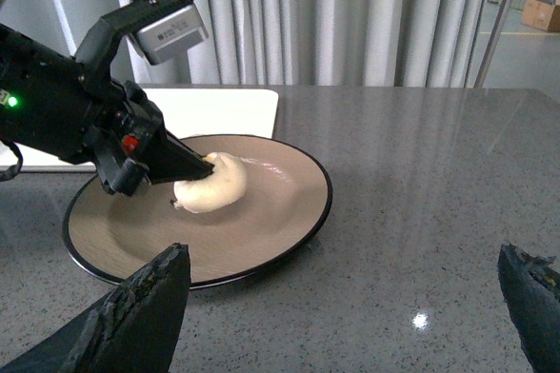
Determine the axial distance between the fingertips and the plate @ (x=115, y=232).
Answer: Around 162 millimetres.
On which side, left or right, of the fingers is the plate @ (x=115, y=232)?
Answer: Left.
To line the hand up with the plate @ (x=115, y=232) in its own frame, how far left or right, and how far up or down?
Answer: Left 161 millimetres, down 126 millimetres.
